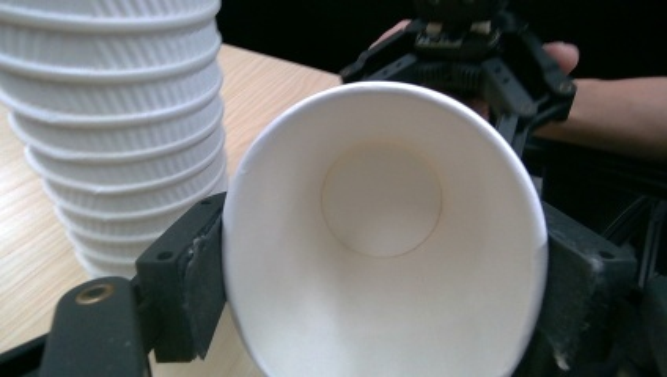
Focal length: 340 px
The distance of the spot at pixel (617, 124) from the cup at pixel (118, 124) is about 388 mm.
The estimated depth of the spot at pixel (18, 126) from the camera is 121 mm.
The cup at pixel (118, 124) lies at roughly 115 mm from the camera.
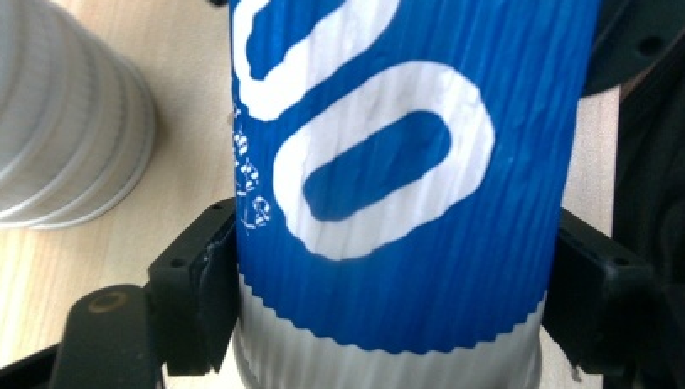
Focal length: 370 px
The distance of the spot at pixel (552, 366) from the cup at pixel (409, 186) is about 122 mm.
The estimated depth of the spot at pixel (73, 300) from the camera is 142 mm.
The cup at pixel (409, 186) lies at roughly 48 mm from the camera.
